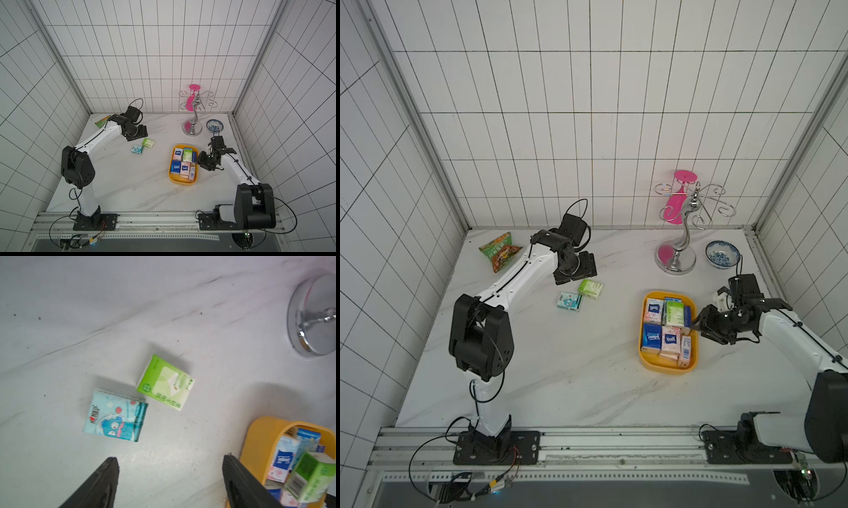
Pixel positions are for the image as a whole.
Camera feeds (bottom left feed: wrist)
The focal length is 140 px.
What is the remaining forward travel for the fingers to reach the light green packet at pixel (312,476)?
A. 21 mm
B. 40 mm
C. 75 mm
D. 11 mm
C.
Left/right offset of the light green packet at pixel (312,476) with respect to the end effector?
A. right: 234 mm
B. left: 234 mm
A.
